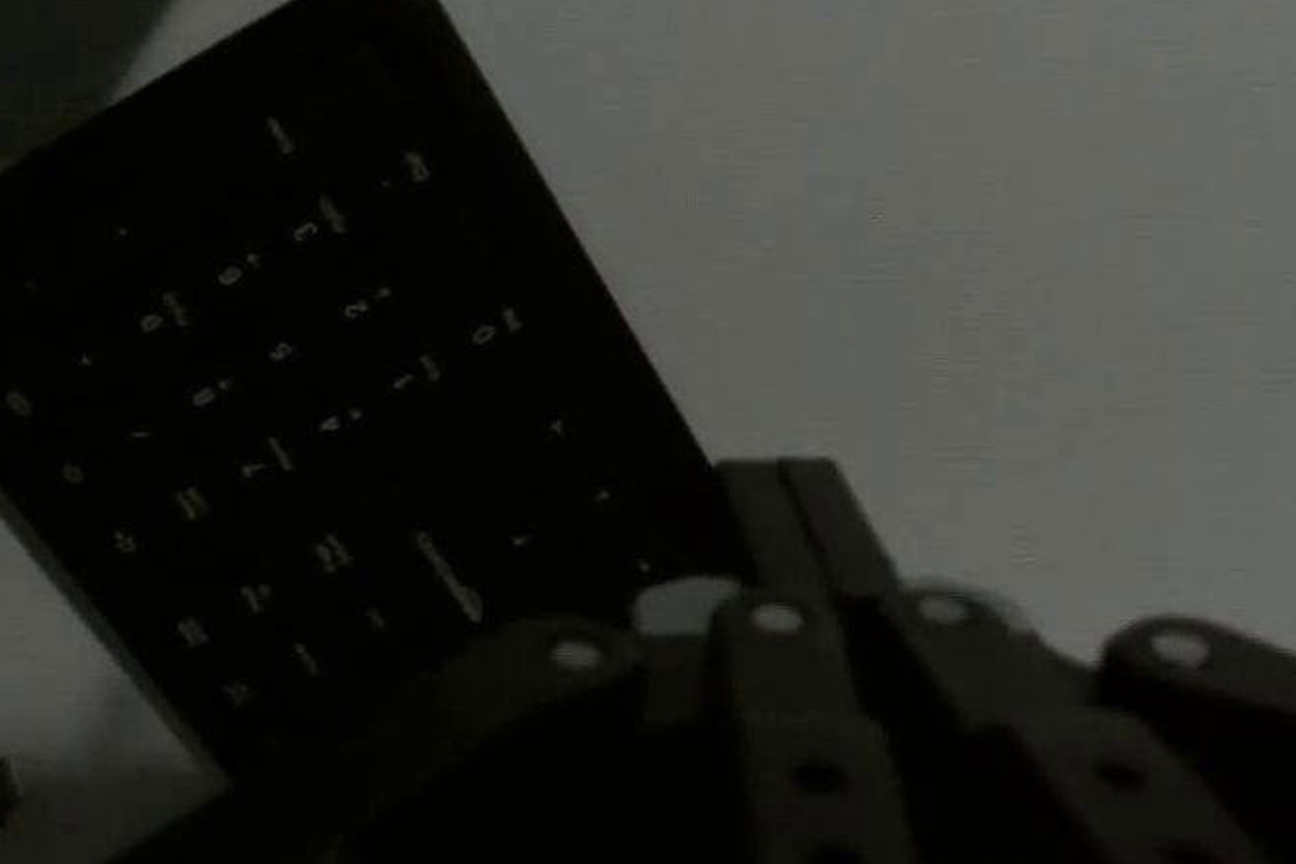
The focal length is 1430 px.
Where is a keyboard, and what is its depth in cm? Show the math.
Location: (300, 362)
Edge pixels: (40, 562), (579, 245)
Size in the image = sqrt((579 - 40)^2 + (562 - 245)^2) = 625 px
Actual size: about 13.9 cm
Depth = focal length * actual size / size in the image = 1430 * 13.9 / 625 = 31.8 cm
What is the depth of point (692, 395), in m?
0.33
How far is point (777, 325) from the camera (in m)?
0.32
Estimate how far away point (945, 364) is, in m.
0.32
